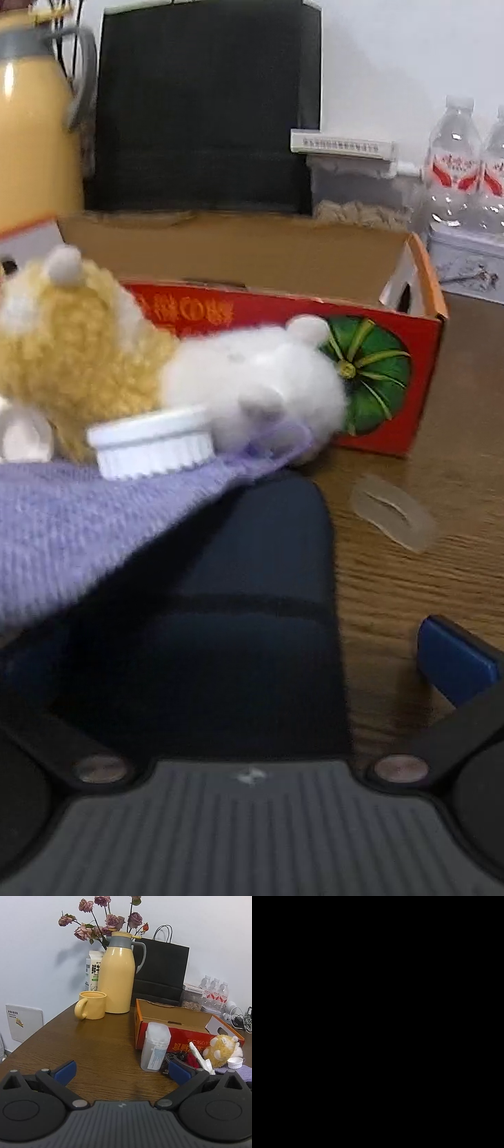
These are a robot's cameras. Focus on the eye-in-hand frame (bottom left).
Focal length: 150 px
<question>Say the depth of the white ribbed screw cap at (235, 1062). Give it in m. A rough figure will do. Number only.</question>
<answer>0.25</answer>
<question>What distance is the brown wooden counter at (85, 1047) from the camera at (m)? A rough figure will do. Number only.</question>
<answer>0.33</answer>
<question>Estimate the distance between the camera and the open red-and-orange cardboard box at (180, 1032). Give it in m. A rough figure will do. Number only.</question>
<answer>0.31</answer>
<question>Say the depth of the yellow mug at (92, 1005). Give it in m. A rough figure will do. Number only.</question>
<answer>0.46</answer>
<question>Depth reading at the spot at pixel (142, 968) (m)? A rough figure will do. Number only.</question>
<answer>0.63</answer>
